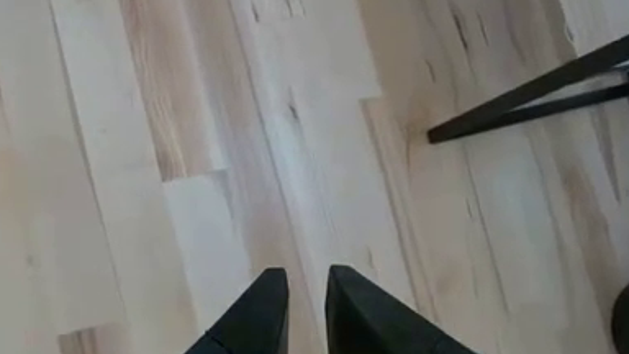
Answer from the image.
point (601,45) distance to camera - 28.7 centimetres.
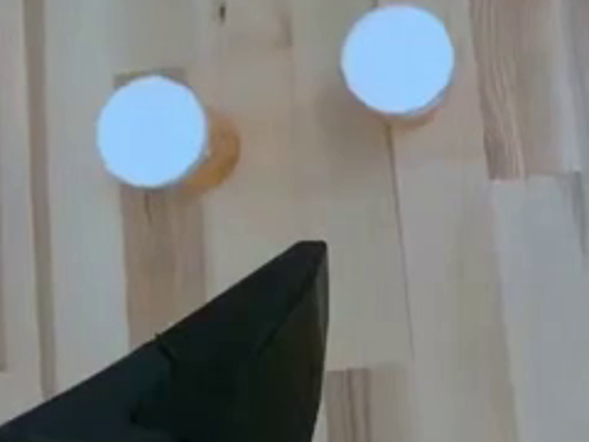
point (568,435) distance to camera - 36.1 centimetres.
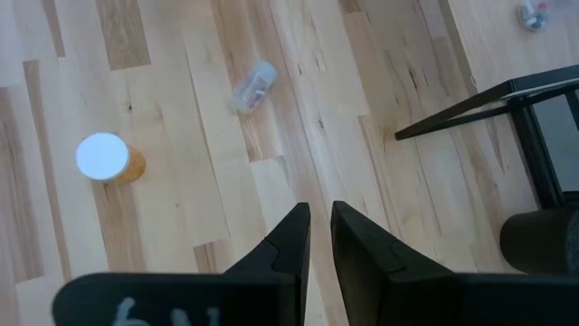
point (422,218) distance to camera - 39.6 centimetres.
